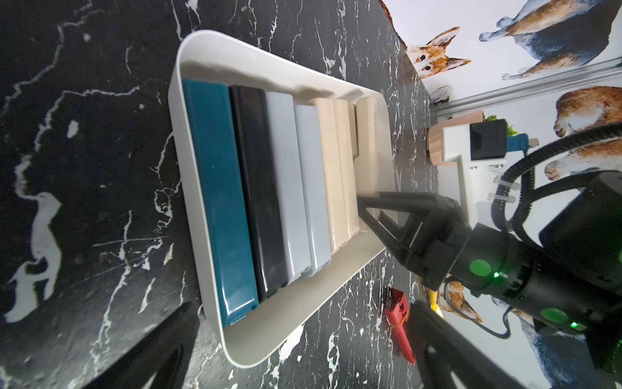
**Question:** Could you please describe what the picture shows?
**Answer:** A pale tray holding teal, black, grey and beige blocks sits on a dark marble-patterned surface, with a black robot arm and a red object nearby and pictures of animals in the background.

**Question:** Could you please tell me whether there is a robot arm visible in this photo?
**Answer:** Yes, there is.

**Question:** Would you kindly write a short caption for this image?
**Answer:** A black robotic gripper reaches towards a pale tray of coloured blocks.

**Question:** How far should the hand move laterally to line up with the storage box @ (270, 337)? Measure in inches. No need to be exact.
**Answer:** 1 to the left

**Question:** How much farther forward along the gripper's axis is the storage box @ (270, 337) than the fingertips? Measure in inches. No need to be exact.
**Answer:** 1

